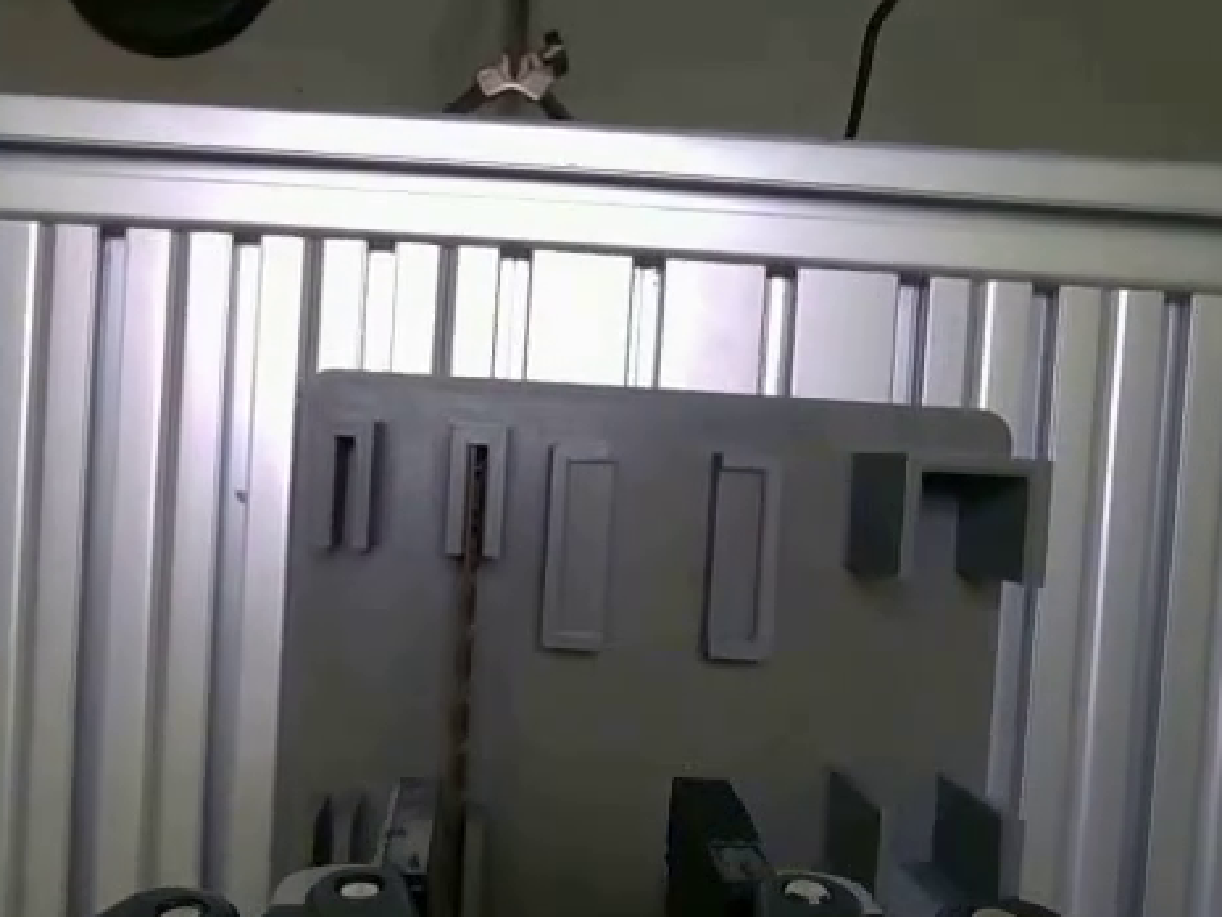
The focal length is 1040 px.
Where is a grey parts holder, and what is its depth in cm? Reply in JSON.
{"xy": [678, 625], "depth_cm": 30.0}
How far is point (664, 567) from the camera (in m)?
0.300
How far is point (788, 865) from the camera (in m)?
0.303
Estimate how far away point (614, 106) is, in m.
1.088
